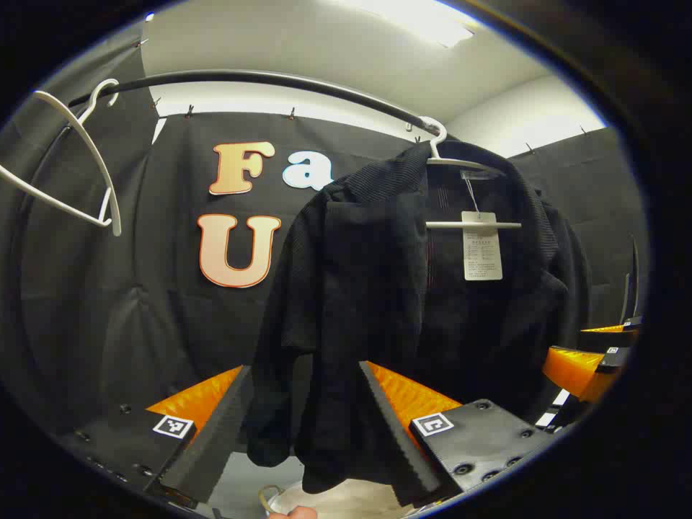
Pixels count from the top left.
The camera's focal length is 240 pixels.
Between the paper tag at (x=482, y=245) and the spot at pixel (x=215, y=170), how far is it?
82.4 cm.

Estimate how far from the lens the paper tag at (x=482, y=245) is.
22.5 cm.

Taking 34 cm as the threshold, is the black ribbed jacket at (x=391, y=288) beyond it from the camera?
No.

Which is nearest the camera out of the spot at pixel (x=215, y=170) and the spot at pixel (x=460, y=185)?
The spot at pixel (x=460, y=185).

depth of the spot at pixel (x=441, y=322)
22.4 cm.

